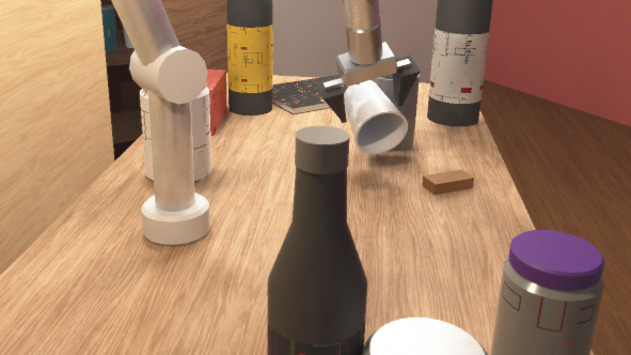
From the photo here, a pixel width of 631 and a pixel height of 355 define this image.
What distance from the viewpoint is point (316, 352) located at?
0.38 metres

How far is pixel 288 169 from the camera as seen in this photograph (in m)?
0.90

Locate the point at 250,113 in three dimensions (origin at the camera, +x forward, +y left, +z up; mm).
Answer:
(1112, 111, 108)

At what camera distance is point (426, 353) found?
0.38 meters

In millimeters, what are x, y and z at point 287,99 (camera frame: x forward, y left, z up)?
(1159, 49, 138)

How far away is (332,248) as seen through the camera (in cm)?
36.9

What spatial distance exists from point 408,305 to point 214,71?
612 millimetres

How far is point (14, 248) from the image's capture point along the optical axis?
108.7 cm

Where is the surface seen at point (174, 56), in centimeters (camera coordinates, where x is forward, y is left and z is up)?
(62.7, 13.6, 11.7)

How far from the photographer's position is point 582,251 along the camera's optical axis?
1.602 feet

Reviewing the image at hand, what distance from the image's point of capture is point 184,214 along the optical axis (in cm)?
69.7

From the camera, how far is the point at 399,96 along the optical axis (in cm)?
86.0

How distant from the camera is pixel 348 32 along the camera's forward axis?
2.524ft

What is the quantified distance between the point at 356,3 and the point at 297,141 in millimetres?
419
